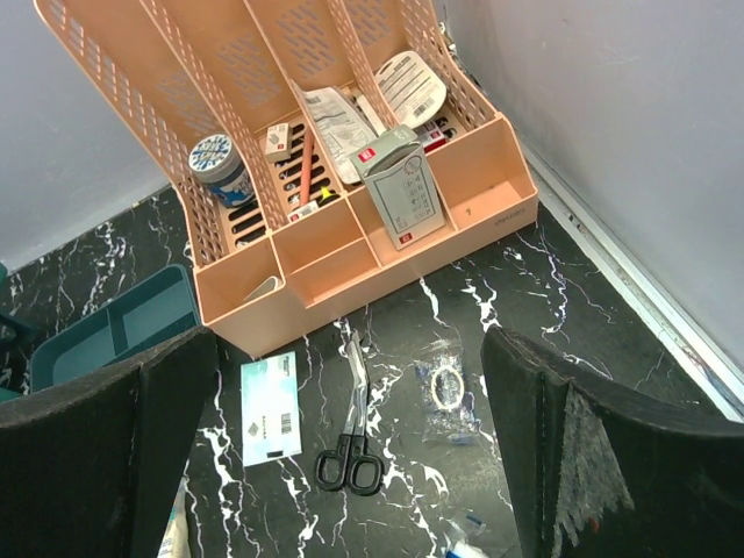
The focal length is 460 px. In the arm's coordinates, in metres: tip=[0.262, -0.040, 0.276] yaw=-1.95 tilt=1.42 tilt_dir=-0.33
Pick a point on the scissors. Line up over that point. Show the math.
Scissors: at (350, 453)
Where the gripper would land: (460, 461)
Gap right in the image ≈ -0.094 m
Gap up in the image ≈ 0.011 m
Image right, in the arm's axes = (cos(yaw), sin(yaw)) = (cos(-1.95), sin(-1.95)) = (-0.370, -0.929)
Image up, in the arm's axes = (-sin(yaw), cos(yaw)) = (0.929, -0.370)
Move = gap right × image right + gap up × image up = -0.094 × (-0.370, -0.929) + 0.011 × (0.929, -0.370) = (0.045, 0.083) m
Goal = tip + move = (0.262, -0.040) + (0.045, 0.083) = (0.307, 0.043) m
Distance to move = √(0.045² + 0.083²) = 0.094 m
Lined up already (within 0.02 m)? 0.094 ≥ 0.02, so no
